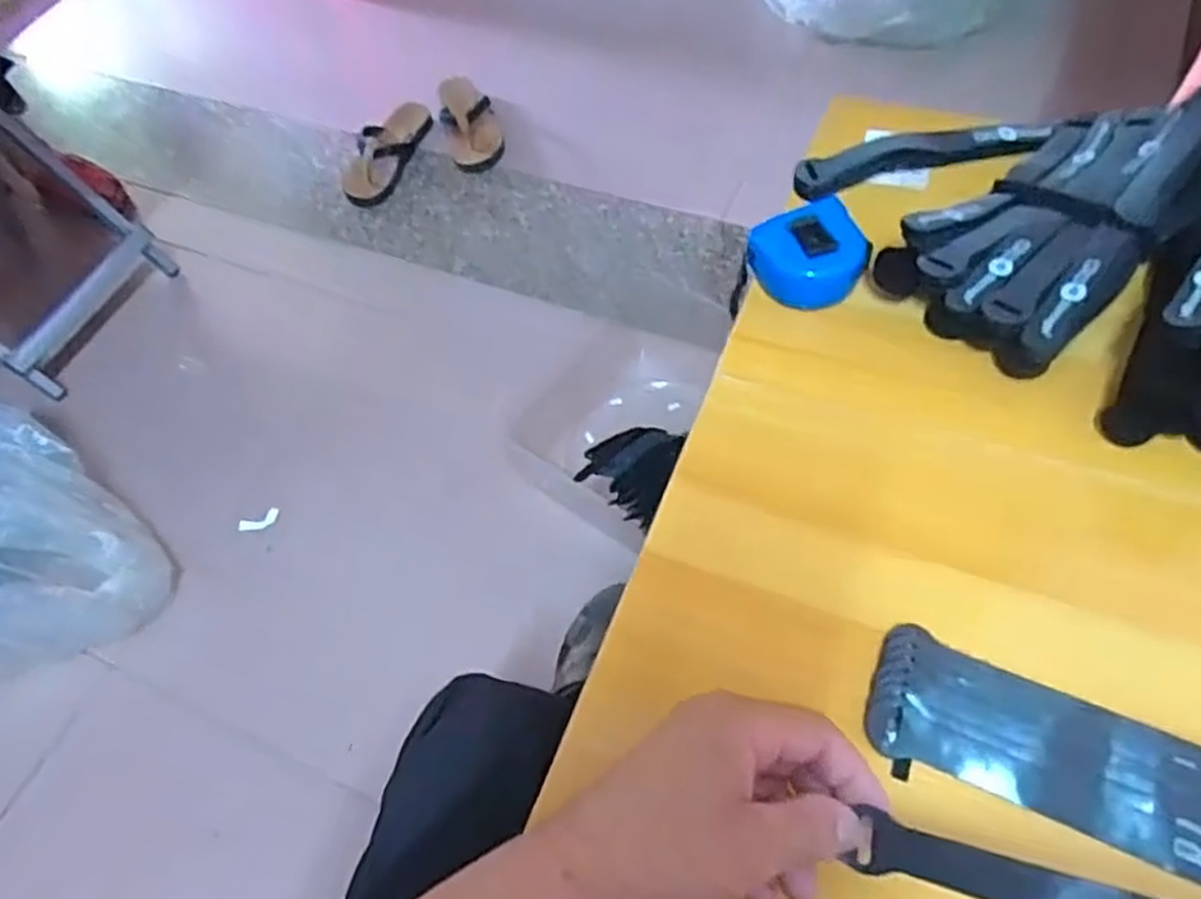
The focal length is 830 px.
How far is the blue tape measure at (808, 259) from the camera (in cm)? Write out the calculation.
Edge pixels: (762, 288), (856, 224)
Physical size: about 7.6 cm
Size in pixels = sqrt((856 - 762)^2 + (288 - 224)^2) = 114 px
Distance from the camera = focal length * physical size / size in pixels = 830 * 7.6 / 114 = 55.3 cm
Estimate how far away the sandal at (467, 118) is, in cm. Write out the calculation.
Edge pixels: (454, 76), (485, 170)
Physical size: about 17.1 cm
Size in pixels = sqrt((485 - 454)^2 + (170 - 76)^2) = 99 px
Distance from the camera = focal length * physical size / size in pixels = 830 * 17.1 / 99 = 143.4 cm
